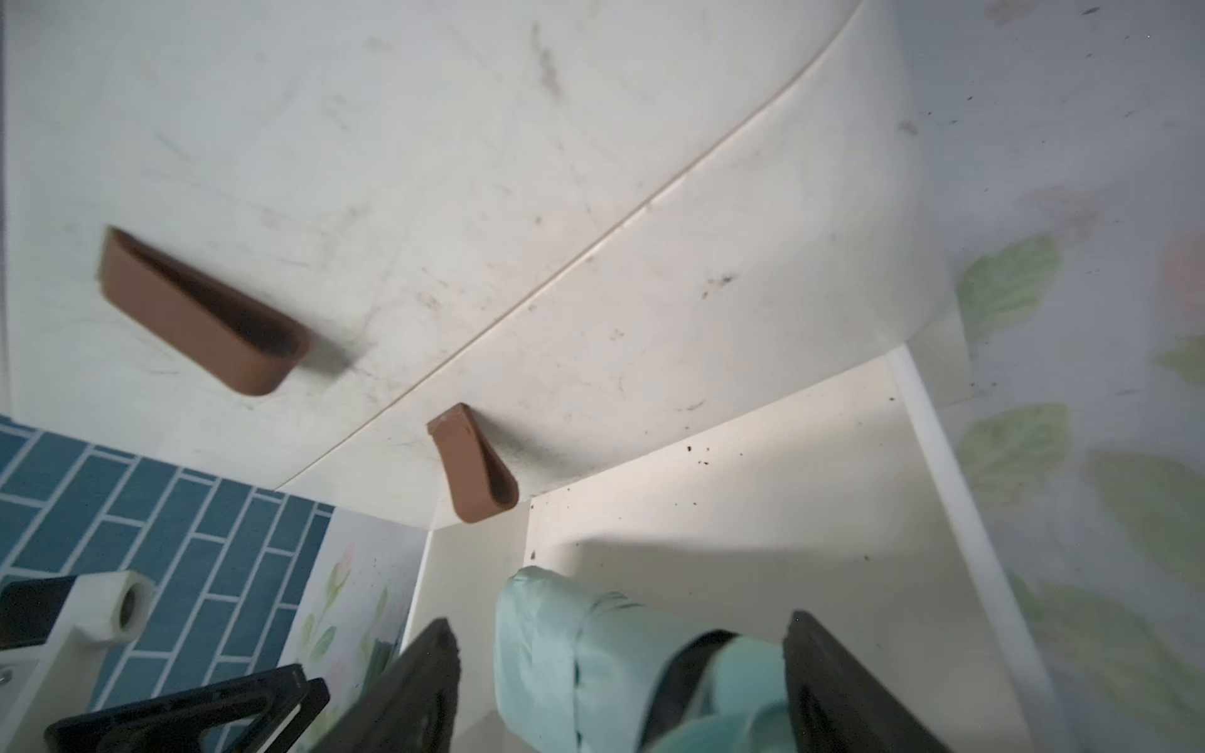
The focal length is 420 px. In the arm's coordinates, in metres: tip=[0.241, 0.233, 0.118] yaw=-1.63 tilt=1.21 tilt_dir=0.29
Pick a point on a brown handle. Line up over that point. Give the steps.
Brown handle: at (236, 336)
Where the gripper would land: (716, 651)
Offset right in the picture ≈ -0.035 m
Offset up in the picture ≈ 0.047 m
Picture right, in the arm's axes = (cos(yaw), sin(yaw)) = (cos(-1.63), sin(-1.63)) = (-0.059, -0.998)
Picture up, in the arm's axes = (-sin(yaw), cos(yaw)) = (0.998, -0.059)
Move = offset right × picture right + offset up × picture up = -0.035 × (-0.059, -0.998) + 0.047 × (0.998, -0.059) = (0.049, 0.032) m
Target = tip + move = (0.241, 0.233) + (0.049, 0.032) = (0.290, 0.265) m
Length of the move = √(0.049² + 0.032²) = 0.059 m
Lined up before the move (within 0.02 m)? 0.059 ≥ 0.02, so no
